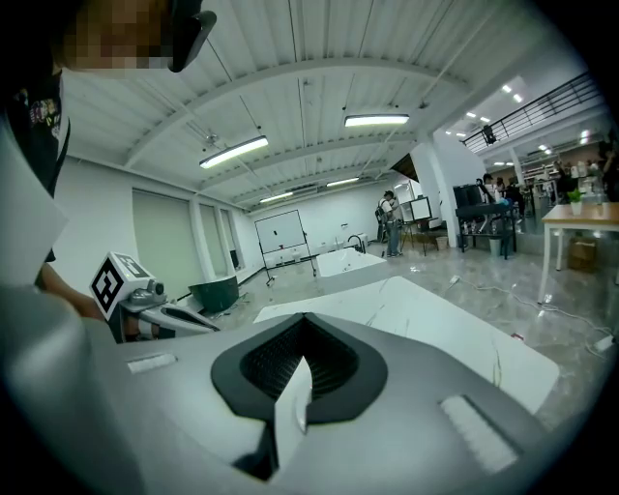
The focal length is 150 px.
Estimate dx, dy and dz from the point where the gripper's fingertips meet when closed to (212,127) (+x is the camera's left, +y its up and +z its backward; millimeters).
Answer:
(1409, 1786, -1486)

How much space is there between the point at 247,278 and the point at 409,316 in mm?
5209

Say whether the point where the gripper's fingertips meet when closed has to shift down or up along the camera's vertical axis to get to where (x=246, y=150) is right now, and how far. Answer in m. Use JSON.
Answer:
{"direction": "up", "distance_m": 1.529}

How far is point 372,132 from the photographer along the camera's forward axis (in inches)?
106.22

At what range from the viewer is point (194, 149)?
1.864 m

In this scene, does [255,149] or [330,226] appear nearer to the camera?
[255,149]

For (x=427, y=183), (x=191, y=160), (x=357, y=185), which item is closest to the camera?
(x=191, y=160)

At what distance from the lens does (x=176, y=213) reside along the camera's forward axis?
268.1cm

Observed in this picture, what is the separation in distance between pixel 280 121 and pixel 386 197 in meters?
2.826

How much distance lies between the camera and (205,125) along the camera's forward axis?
58.89 inches

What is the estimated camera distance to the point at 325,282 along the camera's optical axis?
5.191 feet

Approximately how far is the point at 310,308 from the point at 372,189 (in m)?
5.200

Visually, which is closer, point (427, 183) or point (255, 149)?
point (255, 149)

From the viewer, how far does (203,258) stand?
10.537 ft

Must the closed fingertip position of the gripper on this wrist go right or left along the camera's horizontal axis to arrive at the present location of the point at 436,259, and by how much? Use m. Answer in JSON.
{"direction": "right", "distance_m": 2.534}

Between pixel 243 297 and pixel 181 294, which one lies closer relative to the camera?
pixel 181 294

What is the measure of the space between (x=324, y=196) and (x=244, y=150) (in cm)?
313.8

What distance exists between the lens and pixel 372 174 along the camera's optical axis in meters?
4.744

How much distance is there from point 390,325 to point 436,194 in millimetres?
4394

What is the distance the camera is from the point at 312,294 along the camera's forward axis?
8.829 feet

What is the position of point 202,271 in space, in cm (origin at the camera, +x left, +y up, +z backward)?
(268.6, -68.8, -324.5)

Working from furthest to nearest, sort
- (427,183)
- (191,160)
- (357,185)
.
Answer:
(357,185)
(427,183)
(191,160)

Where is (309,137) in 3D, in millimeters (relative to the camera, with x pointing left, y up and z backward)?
(-37, 2147, -2583)

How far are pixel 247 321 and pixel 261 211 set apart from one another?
354.7 centimetres

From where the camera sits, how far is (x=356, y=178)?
15.265ft

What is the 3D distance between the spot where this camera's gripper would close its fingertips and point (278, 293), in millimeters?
3250

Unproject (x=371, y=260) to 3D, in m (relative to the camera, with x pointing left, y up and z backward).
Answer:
(-0.773, -0.199, -1.695)
